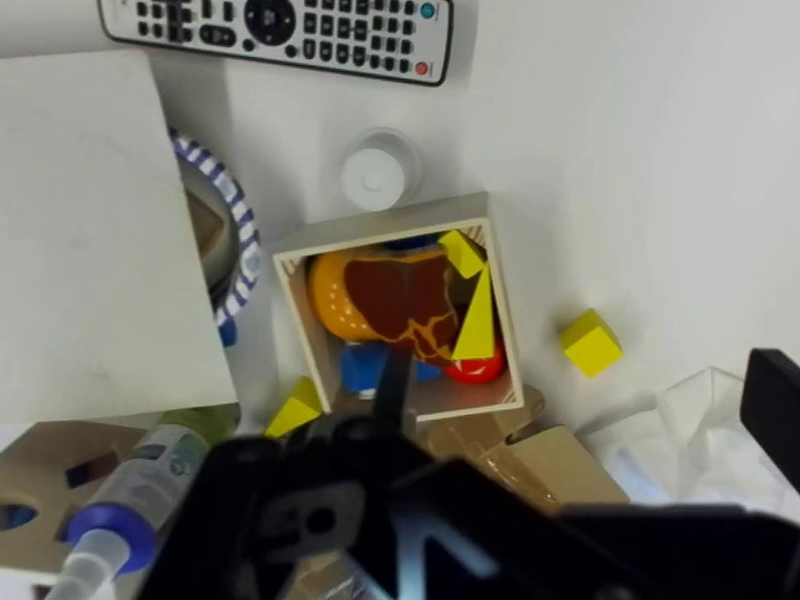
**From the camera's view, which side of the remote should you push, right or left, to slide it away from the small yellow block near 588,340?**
right

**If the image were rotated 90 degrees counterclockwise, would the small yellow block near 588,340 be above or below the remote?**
above

